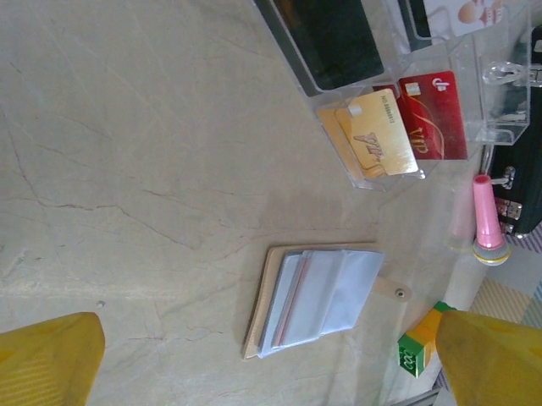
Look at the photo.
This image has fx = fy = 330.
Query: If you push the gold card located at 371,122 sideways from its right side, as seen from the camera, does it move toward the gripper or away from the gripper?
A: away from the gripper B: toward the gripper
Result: B
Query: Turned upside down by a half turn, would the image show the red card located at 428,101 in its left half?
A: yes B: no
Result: A
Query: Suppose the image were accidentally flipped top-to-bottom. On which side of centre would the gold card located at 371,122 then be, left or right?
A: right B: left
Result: A
